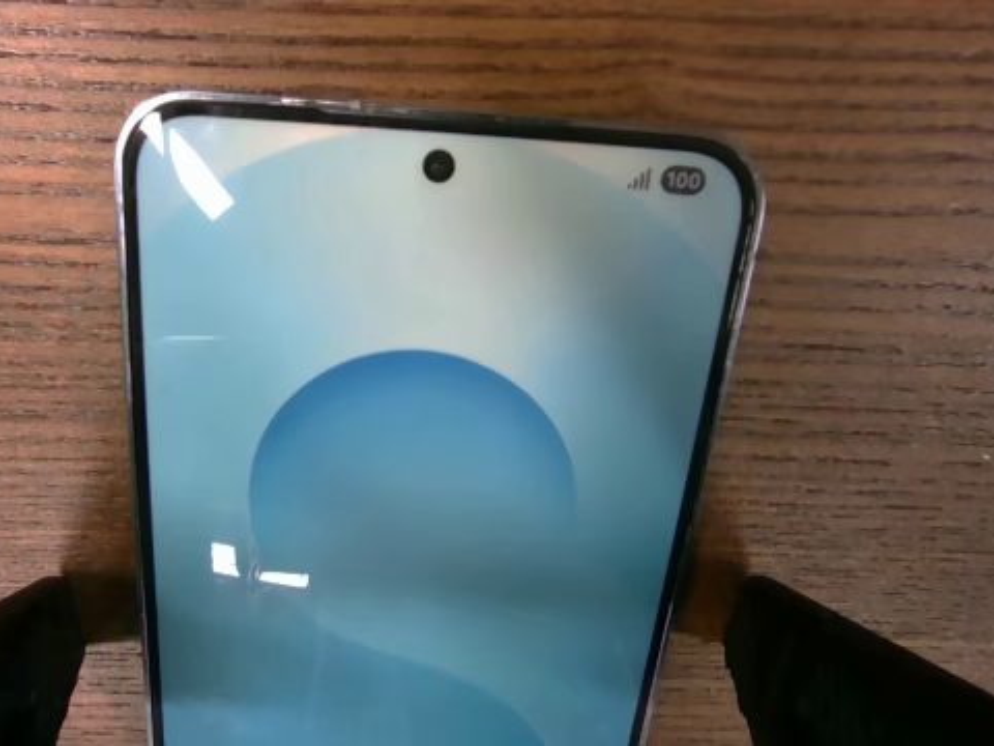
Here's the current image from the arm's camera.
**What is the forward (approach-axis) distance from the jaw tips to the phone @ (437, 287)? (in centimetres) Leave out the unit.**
0.8

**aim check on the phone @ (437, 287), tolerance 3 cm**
no

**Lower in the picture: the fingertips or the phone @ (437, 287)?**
the fingertips

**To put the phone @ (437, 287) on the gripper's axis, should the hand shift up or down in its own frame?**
up

